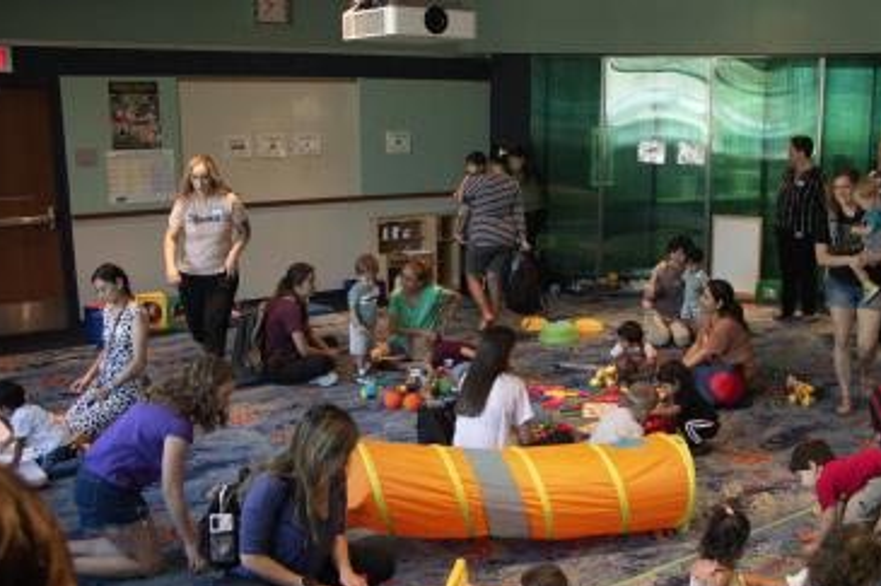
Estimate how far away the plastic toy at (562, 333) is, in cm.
958.2
